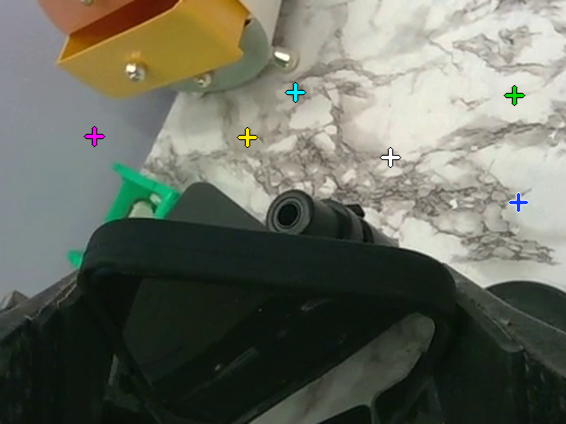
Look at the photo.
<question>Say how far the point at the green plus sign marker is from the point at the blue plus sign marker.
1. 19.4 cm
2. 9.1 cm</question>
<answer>2</answer>
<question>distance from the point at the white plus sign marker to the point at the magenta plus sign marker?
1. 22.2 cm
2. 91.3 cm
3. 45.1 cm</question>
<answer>3</answer>
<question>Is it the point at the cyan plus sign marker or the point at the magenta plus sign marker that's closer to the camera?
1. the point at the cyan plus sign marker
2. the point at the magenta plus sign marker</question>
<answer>1</answer>
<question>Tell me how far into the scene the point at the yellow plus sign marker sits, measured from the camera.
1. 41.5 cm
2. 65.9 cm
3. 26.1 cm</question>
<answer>2</answer>
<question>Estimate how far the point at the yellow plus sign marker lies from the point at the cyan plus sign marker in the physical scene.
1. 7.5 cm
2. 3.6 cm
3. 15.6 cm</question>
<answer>1</answer>
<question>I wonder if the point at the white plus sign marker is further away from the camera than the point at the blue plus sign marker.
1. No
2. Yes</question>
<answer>2</answer>
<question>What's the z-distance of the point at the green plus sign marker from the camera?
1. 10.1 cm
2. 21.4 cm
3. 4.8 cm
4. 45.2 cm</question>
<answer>4</answer>
